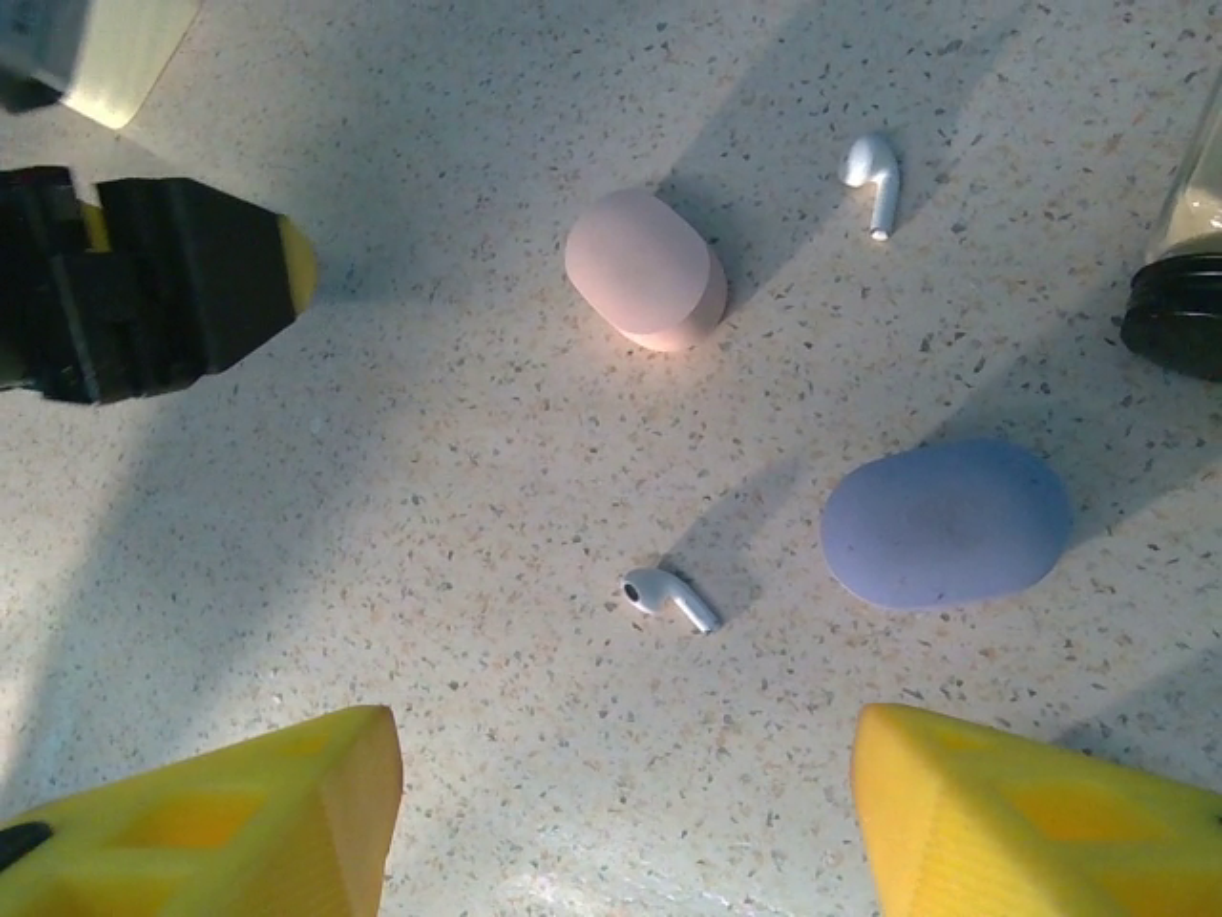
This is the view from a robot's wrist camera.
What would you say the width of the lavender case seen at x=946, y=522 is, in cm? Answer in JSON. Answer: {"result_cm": 4.0}
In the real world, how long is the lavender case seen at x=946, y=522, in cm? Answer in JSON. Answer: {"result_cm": 5.9}
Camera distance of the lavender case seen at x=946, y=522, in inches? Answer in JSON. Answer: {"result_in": 7.3}
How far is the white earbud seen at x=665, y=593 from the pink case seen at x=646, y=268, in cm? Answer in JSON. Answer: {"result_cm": 10.3}
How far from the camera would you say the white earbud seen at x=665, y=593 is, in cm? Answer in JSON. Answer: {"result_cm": 23.6}
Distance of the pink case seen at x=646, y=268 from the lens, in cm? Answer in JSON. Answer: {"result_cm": 23.9}
